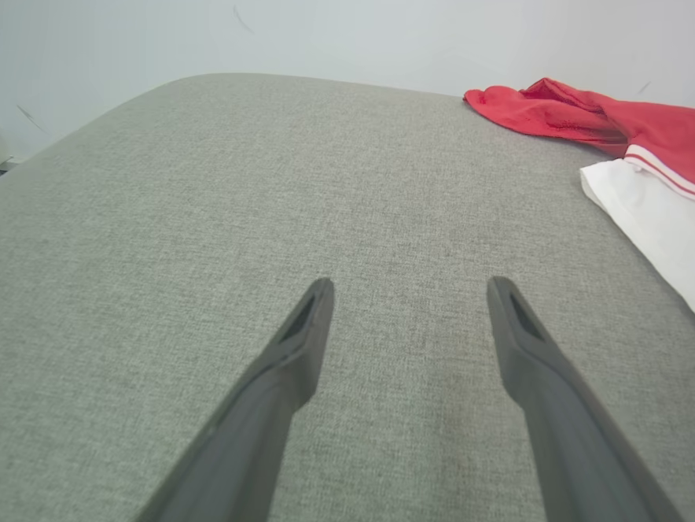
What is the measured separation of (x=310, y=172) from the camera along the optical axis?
0.259 m

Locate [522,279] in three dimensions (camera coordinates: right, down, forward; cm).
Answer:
(8.9, 0.9, 18.2)

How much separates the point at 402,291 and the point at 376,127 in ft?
0.587

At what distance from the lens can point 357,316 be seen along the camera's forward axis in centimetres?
17.5

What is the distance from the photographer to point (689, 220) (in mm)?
199

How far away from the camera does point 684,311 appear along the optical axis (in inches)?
6.38

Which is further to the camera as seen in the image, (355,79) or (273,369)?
(355,79)

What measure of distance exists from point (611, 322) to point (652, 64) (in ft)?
1.695

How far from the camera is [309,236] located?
0.212m

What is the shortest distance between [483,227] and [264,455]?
0.177 m

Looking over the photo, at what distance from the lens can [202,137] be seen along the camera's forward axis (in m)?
0.303

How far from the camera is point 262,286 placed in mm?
190

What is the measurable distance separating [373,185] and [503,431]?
0.163m

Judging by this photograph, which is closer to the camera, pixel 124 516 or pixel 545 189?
pixel 124 516

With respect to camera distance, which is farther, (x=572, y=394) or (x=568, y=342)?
(x=568, y=342)

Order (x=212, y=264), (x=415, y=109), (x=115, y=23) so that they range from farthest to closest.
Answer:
(x=115, y=23) → (x=415, y=109) → (x=212, y=264)

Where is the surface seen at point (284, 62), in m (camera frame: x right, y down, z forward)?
(-0.092, -0.297, 0.596)

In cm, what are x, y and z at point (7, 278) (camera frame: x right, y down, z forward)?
(-17.0, 0.9, 20.8)

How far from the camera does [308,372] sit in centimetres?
8.6

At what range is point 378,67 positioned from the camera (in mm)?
566

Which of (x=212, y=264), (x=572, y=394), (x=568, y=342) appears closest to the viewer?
(x=572, y=394)

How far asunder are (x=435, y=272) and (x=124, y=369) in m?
0.143

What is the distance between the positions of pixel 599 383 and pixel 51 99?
92.9 centimetres
